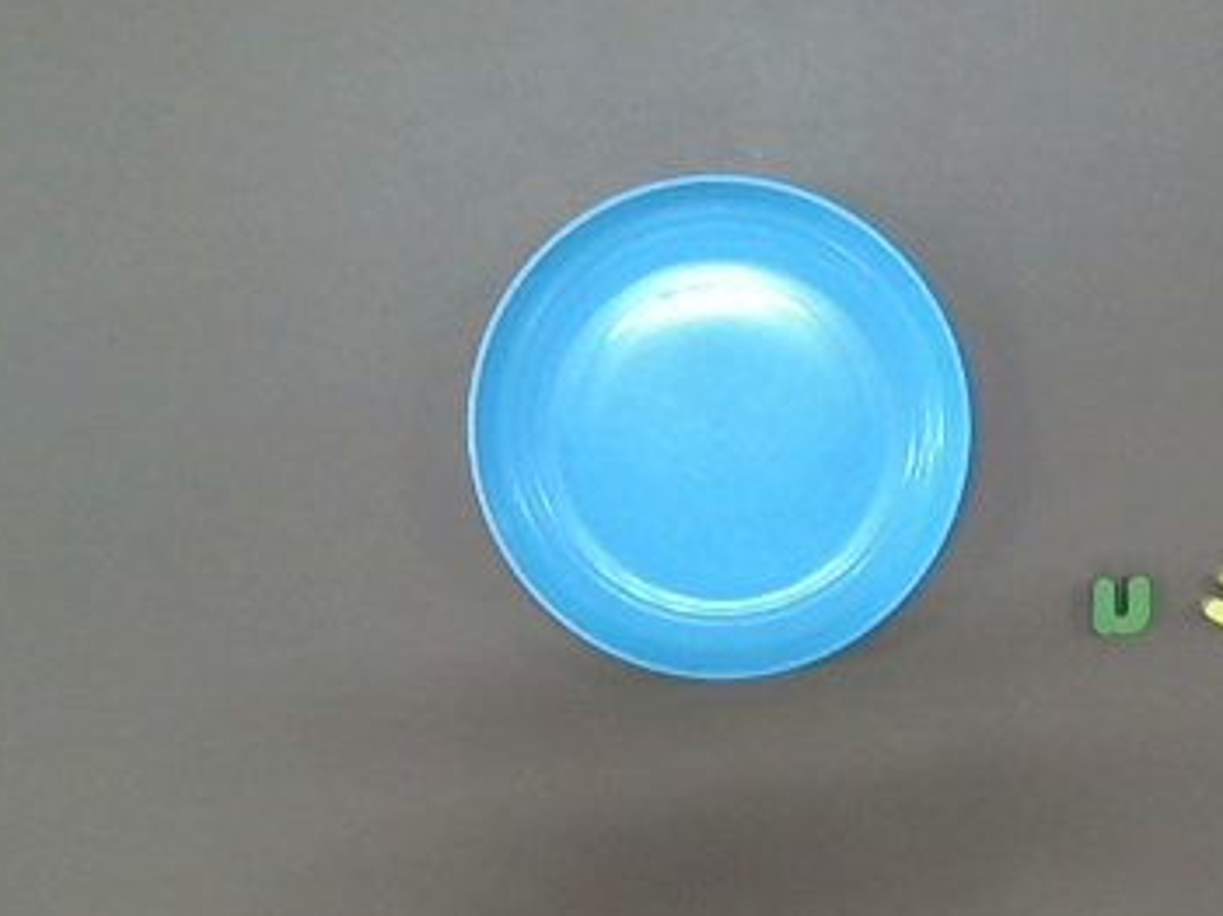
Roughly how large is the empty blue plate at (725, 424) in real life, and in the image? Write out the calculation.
Physical span ≈ 19.9 cm
Opposite edges: (540, 249), (899, 607)
Span in pixels = √((899 − 540)² + (607 − 249)²) = 507 px
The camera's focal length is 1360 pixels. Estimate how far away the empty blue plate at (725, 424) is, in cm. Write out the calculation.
Depth = focal length × physical span / span in pixels = 1360 × 19.9 / 507 = 53.4 cm
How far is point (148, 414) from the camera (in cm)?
55.7
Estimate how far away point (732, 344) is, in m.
0.545
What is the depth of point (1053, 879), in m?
0.587
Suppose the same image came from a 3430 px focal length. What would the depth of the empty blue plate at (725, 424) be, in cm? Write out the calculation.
Depth = focal length × physical span / span in pixels = 3430 × 19.9 / 507 = 134.6 cm
